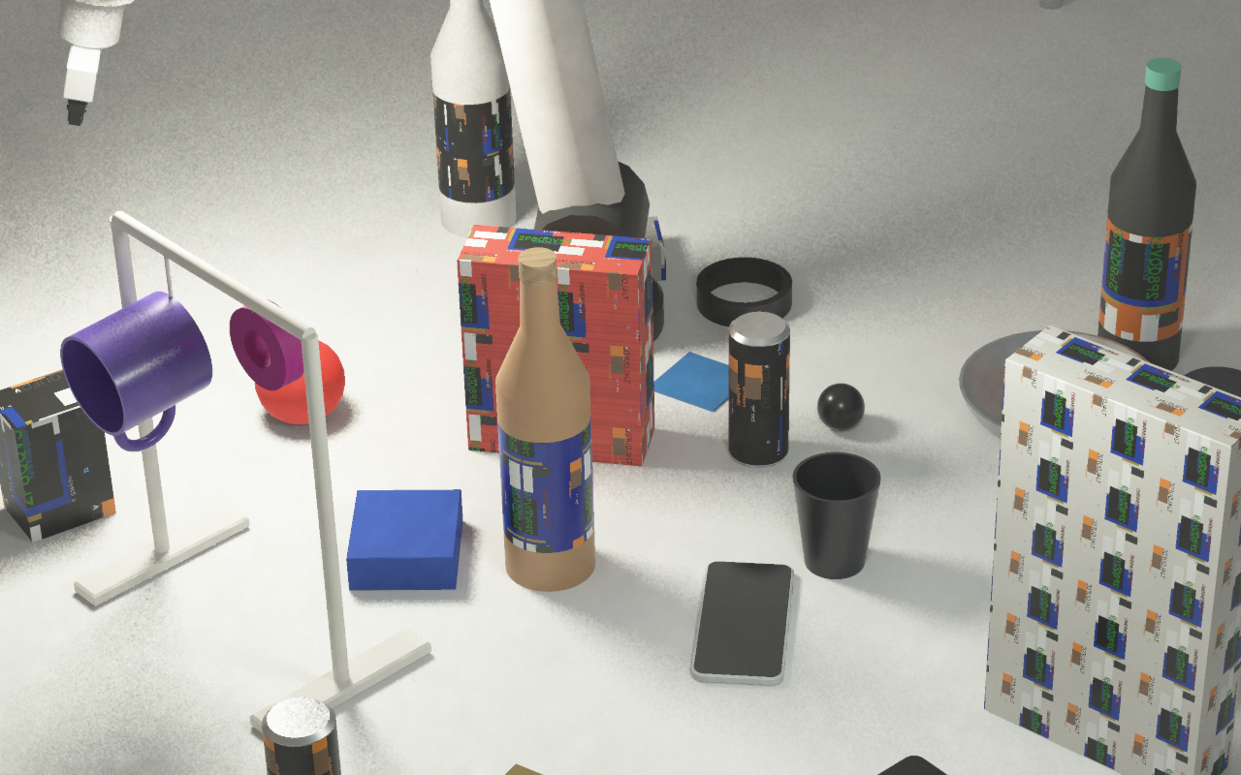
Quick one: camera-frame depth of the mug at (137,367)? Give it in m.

About 2.22 m

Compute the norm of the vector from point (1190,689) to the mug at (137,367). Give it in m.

About 0.83 m

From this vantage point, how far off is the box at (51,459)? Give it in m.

About 2.46 m

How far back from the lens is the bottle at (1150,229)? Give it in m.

About 2.58 m

